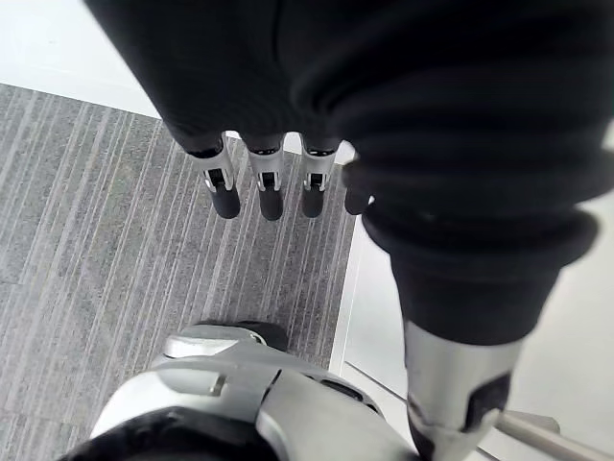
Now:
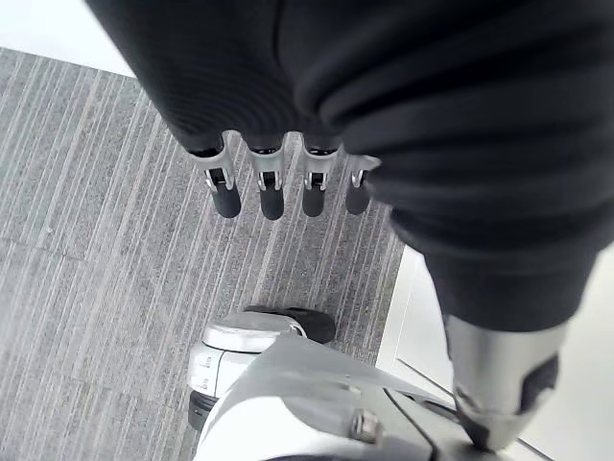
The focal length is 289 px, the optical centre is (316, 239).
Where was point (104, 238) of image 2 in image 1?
[40, 260]
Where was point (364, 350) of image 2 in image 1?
[317, 356]
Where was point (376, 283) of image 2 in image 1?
[325, 291]
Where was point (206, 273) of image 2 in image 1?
[153, 290]
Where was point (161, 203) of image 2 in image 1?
[103, 221]
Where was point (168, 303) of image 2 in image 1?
[111, 323]
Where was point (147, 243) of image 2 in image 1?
[87, 263]
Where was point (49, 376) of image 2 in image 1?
out of view
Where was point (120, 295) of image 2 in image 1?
[58, 319]
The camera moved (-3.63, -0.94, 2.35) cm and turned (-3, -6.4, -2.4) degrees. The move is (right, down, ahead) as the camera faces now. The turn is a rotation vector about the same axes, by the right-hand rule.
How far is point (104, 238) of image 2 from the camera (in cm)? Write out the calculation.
Same point in image 1: (40, 260)
Lens distortion: small
With the camera's turn undone = (40, 260) rotated by (3, 6.4, 2.4) degrees = (96, 234)
Parallax in x = 96 - 104 = -8 px, too small to triangulate
Depth ≈ 54.9 cm
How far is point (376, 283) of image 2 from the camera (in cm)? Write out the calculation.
Same point in image 1: (325, 291)
Lens distortion: small
With the camera's turn undone = (325, 291) rotated by (3, 6.4, 2.4) degrees = (355, 277)
Parallax in x = 355 - 376 = -21 px
Pixels from centre = 355 - 316 = 39 px
Depth = (focal length * move right - pixels from centre * move ahead) / parallax = (289 * (-3.63) - 39 * 2.35) / (-21) = (-1049.07 - 91.65) / (-21) = -1140.72 / (-21) = 54.3 cm
